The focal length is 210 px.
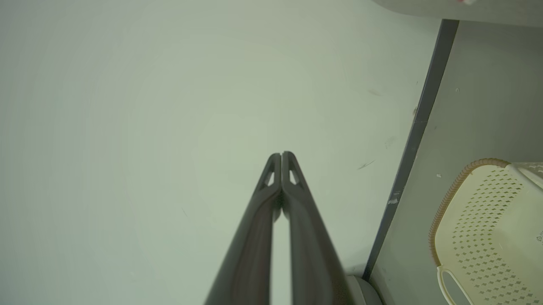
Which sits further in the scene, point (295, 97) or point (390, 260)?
point (390, 260)

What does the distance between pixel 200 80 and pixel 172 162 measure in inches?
10.51

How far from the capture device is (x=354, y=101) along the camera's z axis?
0.562 m

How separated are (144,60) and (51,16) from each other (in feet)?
0.591

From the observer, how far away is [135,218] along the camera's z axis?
730mm

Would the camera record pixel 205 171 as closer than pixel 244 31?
No

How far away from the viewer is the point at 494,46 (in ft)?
1.307

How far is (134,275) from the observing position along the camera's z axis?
3.117 ft

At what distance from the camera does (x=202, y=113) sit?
0.542m

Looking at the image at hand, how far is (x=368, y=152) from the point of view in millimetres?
675

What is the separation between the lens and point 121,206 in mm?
686

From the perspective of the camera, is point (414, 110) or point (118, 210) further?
point (118, 210)

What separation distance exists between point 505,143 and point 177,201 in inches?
34.33

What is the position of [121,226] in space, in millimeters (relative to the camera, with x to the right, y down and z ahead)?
(-543, 268, 745)

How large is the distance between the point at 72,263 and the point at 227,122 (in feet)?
3.136

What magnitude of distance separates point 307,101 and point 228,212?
0.491m

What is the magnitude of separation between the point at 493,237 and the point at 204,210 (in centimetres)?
79.0

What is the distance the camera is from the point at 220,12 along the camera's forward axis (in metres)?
0.416

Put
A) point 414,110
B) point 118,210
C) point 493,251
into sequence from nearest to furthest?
point 493,251, point 414,110, point 118,210

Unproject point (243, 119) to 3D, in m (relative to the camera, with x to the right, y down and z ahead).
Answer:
(-0.075, -0.088, 0.567)

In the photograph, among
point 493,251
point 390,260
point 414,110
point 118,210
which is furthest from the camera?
point 390,260

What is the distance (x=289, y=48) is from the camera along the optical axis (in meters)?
0.470

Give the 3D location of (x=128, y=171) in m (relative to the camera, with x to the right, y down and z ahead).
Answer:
(-0.425, 0.058, 0.617)
